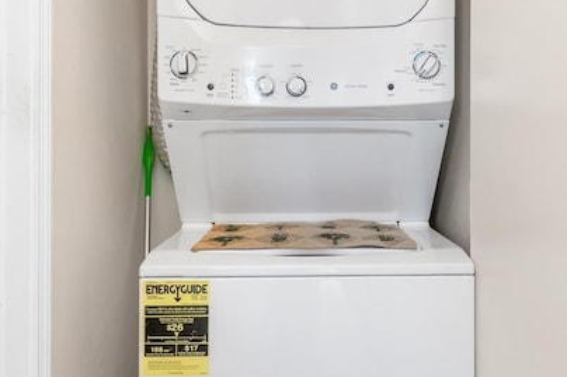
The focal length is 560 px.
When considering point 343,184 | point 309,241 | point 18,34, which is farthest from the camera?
point 343,184

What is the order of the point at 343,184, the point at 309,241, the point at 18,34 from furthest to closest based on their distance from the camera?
the point at 343,184 > the point at 309,241 > the point at 18,34

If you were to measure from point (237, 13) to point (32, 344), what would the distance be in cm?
88

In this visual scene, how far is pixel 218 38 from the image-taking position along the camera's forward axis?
1.42 meters

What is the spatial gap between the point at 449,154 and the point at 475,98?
1.24 ft

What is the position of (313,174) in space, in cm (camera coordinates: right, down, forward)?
(9, -4, 162)

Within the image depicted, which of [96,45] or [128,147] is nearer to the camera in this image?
[96,45]

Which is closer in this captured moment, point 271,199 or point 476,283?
point 476,283

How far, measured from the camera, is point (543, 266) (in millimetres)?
906

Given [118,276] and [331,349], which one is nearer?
[331,349]

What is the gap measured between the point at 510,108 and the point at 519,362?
0.47 m

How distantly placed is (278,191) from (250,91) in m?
0.34

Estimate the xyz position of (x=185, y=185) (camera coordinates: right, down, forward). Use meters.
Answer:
(-0.28, -0.01, 1.64)

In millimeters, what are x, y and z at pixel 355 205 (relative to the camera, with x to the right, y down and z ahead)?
(219, 50, 1680)

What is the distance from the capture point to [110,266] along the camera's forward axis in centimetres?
160

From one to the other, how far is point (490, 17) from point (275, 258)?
707mm

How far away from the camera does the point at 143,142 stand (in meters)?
1.86

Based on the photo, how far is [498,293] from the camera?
1100 mm

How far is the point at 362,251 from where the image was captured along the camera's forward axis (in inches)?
52.5

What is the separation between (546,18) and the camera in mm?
863

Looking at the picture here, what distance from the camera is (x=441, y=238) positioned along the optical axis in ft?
4.94

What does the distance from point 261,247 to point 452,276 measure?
446 mm

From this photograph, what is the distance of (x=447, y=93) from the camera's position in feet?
4.63
